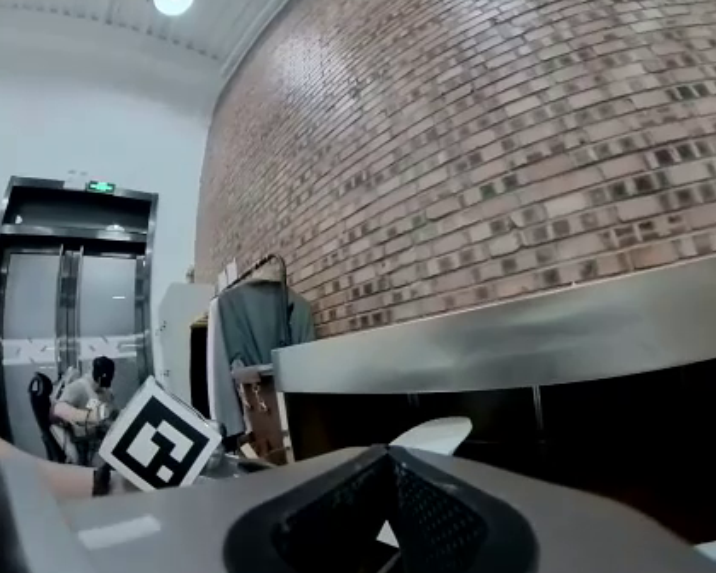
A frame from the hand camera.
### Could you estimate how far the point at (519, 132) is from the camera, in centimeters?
67.3

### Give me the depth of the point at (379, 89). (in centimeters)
111.2

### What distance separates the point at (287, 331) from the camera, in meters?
1.014

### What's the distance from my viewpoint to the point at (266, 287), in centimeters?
109.4

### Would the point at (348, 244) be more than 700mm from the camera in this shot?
yes

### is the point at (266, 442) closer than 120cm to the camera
yes

